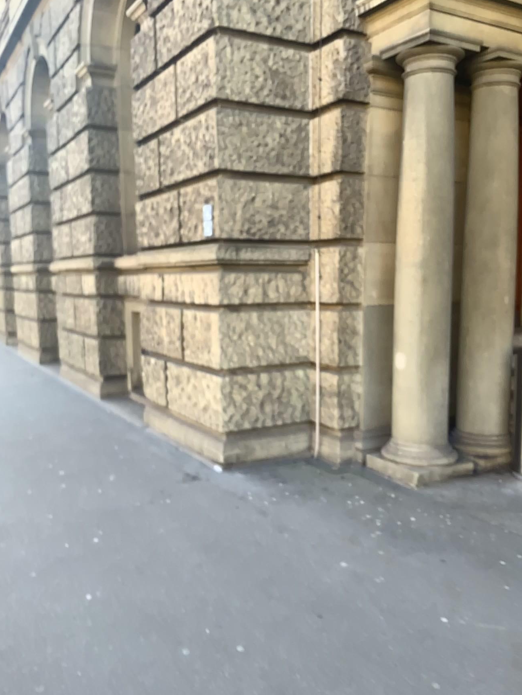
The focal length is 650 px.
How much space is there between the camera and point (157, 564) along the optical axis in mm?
3429

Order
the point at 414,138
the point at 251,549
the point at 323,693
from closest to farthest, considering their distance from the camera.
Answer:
the point at 323,693, the point at 251,549, the point at 414,138

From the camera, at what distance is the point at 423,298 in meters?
4.67

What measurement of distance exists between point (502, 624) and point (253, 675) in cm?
114

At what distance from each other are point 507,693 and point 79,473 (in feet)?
11.2

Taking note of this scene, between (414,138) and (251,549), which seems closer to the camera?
(251,549)

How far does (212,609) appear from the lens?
297 centimetres

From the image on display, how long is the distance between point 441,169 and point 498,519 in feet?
7.97

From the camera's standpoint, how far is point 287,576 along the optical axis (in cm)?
330

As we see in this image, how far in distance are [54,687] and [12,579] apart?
38.7 inches

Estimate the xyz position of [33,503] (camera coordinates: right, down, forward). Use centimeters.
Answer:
(-150, 103, 429)

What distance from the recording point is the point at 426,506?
13.8ft

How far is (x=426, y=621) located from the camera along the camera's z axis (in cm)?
286

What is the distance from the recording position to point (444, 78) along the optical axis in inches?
182

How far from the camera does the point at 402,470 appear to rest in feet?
15.3

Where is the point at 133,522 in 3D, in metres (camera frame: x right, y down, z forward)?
(-0.78, 1.08, 4.00)

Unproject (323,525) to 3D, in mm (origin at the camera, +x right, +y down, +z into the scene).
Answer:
(383, 1086, 3959)

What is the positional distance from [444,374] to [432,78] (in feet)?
7.00

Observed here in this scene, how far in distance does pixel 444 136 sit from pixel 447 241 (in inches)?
29.5

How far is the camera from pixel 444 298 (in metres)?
4.77

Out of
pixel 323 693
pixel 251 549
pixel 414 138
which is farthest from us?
pixel 414 138
